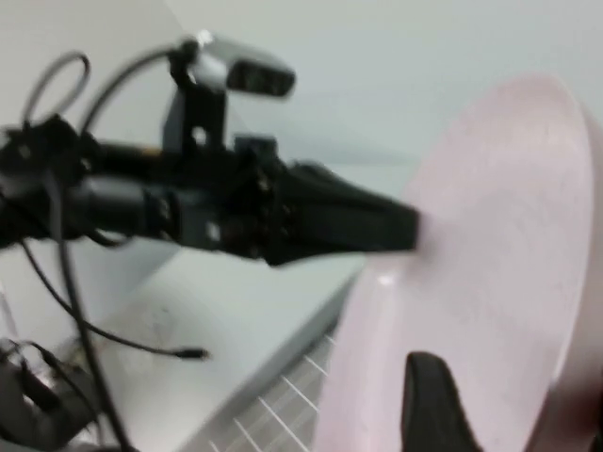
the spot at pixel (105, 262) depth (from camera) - 1.398 metres
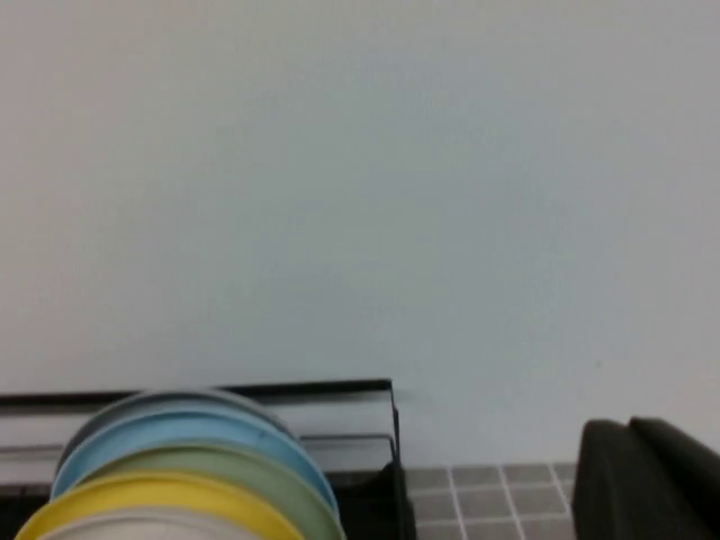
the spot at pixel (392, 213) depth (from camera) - 0.511 metres
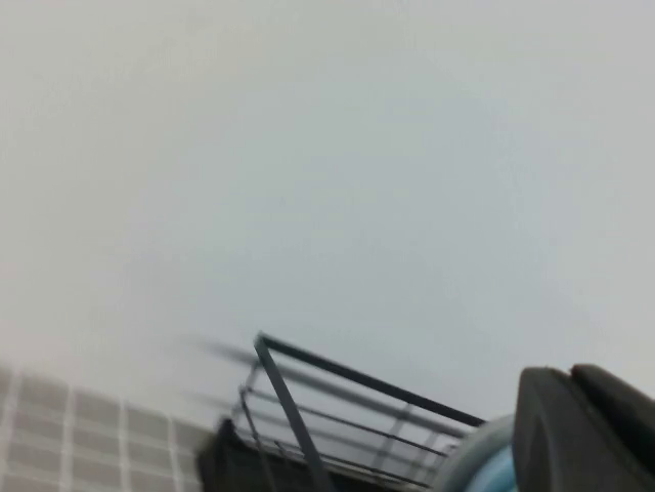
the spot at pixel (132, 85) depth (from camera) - 0.500 metres
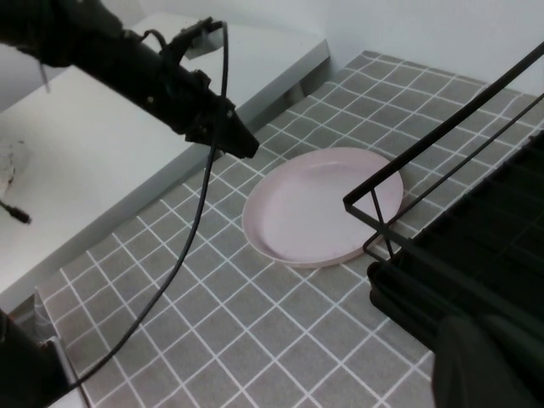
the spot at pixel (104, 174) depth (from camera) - 0.849 metres
